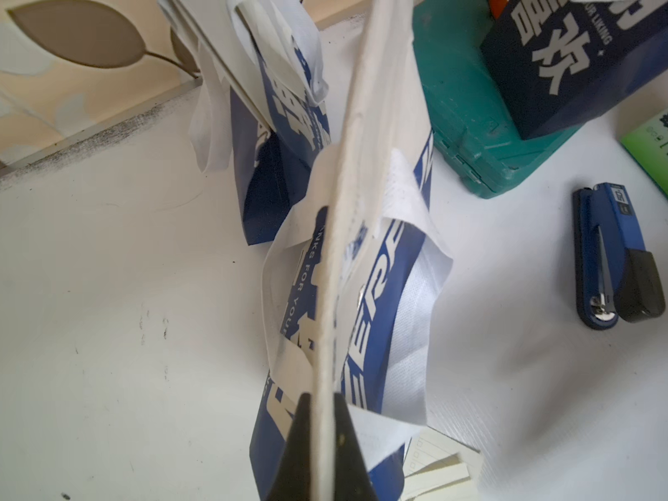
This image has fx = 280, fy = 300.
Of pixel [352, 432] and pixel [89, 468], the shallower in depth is pixel [352, 432].
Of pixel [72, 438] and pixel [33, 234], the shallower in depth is pixel [72, 438].
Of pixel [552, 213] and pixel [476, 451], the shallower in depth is pixel [476, 451].
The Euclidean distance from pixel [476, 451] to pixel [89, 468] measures 38.6 cm.
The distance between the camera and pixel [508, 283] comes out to 33.2 cm.
